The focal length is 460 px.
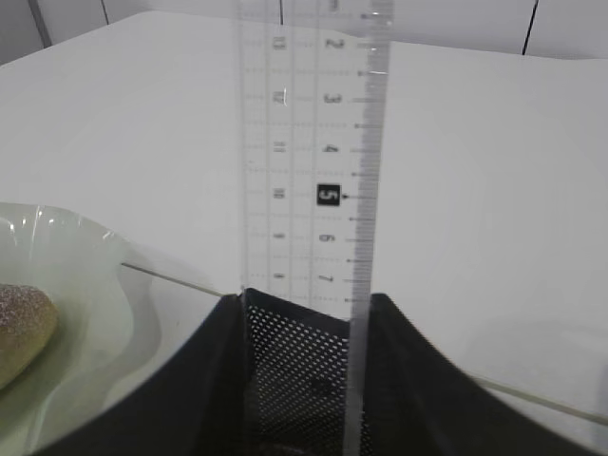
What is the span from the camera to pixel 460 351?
10.87 inches

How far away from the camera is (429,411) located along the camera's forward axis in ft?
0.227

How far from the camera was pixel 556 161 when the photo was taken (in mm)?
446

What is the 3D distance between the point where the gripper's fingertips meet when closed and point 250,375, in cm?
2.2

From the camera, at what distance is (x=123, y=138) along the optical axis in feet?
1.673

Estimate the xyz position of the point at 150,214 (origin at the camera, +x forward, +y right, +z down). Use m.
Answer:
(0.397, -0.132, 0.004)

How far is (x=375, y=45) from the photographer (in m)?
0.095

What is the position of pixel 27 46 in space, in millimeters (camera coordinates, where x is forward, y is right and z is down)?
(1108, -658, -387)

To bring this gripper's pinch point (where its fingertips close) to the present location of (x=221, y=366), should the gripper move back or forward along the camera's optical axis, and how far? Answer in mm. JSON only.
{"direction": "back", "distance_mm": 34}

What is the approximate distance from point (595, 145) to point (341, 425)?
0.461 meters

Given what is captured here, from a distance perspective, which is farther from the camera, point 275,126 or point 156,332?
point 156,332

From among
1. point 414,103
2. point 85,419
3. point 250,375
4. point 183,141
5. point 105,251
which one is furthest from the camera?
point 414,103

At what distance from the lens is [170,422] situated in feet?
0.222

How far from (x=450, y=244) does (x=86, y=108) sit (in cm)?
46.4

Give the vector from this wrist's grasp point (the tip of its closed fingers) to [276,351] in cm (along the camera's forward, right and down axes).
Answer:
(-0.3, -0.6, 1.0)

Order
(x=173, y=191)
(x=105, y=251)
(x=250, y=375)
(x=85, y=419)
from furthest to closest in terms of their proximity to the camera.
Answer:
1. (x=173, y=191)
2. (x=105, y=251)
3. (x=85, y=419)
4. (x=250, y=375)

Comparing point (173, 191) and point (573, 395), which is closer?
point (573, 395)

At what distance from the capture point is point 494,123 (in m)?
0.513

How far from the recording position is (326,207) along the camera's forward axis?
0.340 feet

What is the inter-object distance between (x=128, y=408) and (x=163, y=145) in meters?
0.451

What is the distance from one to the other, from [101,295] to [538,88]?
1.814 ft

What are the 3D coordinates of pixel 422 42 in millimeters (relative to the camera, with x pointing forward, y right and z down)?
(787, 195, -281)

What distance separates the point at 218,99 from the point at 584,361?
478 mm

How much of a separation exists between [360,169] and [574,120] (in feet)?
1.675

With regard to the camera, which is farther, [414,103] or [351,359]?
[414,103]

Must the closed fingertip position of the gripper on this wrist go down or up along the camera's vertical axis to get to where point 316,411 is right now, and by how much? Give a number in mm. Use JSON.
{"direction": "down", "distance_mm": 27}

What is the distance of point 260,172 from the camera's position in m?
0.103
